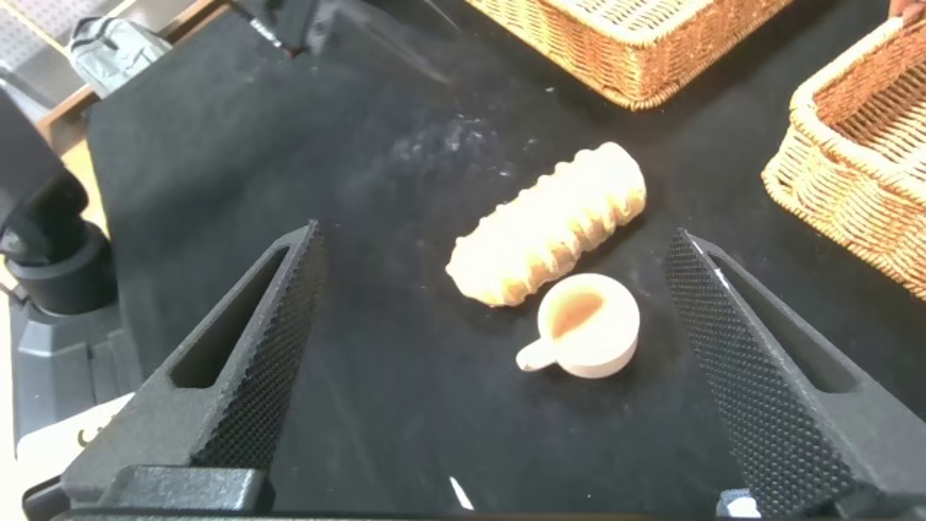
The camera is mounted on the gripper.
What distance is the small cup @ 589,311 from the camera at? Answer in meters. 0.296 meters
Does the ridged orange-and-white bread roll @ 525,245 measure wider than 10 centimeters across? no
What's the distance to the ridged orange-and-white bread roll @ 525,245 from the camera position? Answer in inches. 12.1 inches
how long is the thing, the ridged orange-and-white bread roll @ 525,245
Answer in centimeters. 14.3 centimeters
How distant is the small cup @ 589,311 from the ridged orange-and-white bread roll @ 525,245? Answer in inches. 2.3 inches
